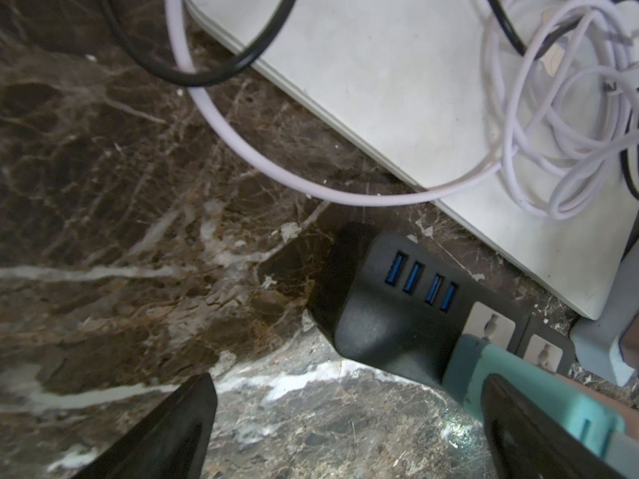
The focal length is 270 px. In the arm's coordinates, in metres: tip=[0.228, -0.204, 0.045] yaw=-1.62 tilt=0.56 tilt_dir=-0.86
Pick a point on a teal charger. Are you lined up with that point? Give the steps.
Teal charger: at (588, 419)
Going straight down, the gripper lands at: (313, 343)
Gap right in the image ≈ 0.063 m
Gap up in the image ≈ -0.002 m
Image right, in the arm's axes = (cos(yaw), sin(yaw)) = (cos(-1.62), sin(-1.62)) = (-0.049, -0.999)
Image up, in the arm's axes = (-sin(yaw), cos(yaw)) = (0.999, -0.049)
Move = gap right × image right + gap up × image up = 0.063 × (-0.049, -0.999) + (-0.002) × (0.999, -0.049) = (-0.005, -0.063) m
Goal = tip + move = (0.228, -0.204) + (-0.005, -0.063) = (0.223, -0.267) m
Distance to move = √((-0.005)² + (-0.063)²) = 0.063 m
Lined up (within 0.02 m)? 0.063 ≥ 0.02, so no
